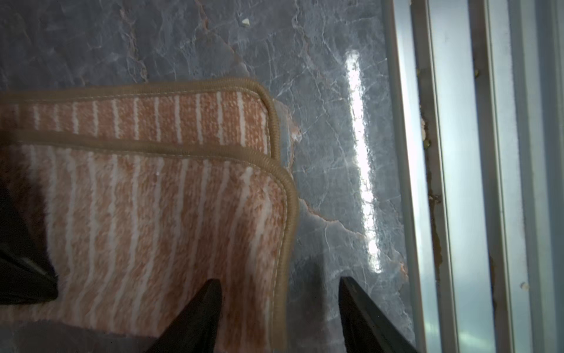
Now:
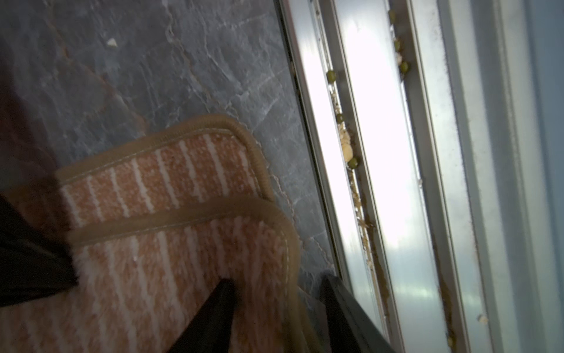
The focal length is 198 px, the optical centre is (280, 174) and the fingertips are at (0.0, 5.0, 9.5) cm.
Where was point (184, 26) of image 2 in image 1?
[308, 17]
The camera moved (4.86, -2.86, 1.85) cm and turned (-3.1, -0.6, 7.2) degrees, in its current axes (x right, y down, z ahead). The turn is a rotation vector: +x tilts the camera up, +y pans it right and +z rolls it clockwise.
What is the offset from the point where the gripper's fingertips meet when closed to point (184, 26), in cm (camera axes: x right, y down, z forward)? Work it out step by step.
In image 1: (308, 17)
Lens distortion: small
Corrected for the turn = (308, 17) rotated by (3.1, 0.6, -7.2) degrees = (290, -4)
Parallax in x = 290 - 184 = 106 px
Pixels from centre = 290 - 280 = 10 px
Depth = (focal length × move right - pixels from centre × move ahead) / parallax = (198 × 4.86 - 10 × 1.85) / 106 = (962.28 - 18.5) / 106 = 943.78 / 106 = 8.9 cm
Right of the camera ≈ -4.3 cm
Down from the camera ≈ -6.3 cm
Offset = (right, down, depth) - fingertips = (-4.3, -6.3, 8.9) - (0.0, 5.0, 9.5) = (-4.3, -11.3, -0.6) cm
If I closed now, would that point be between the fingertips? no
